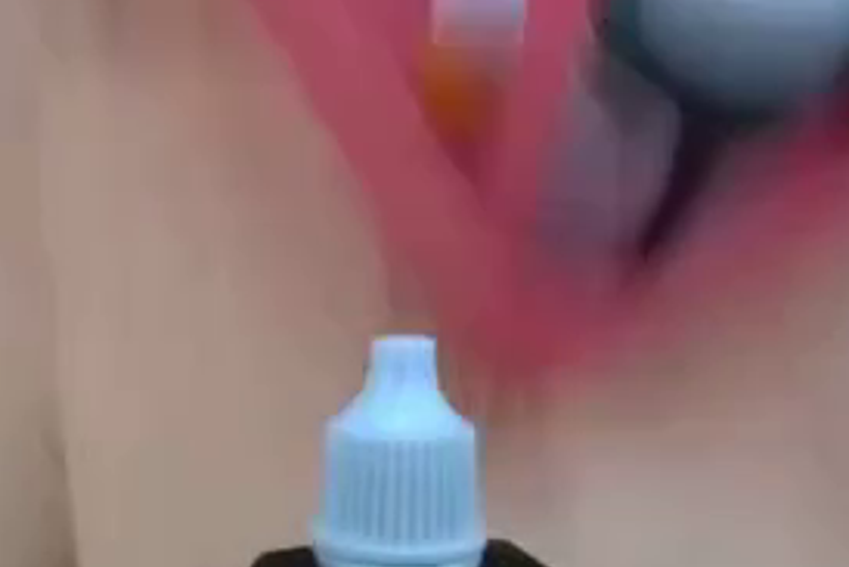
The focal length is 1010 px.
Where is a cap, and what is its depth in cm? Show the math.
Position in the image: (401, 537)
Edges: (323, 477), (478, 477)
Apparent span = 478 − 323 = 155 px
True span ≈ 1.5 cm
Distance from the camera = focal length × true span / apparent span = 1010 × 1.5 / 155 = 9.8 cm
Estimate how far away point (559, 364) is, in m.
0.194
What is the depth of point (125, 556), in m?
0.190
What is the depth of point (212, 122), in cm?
21.3
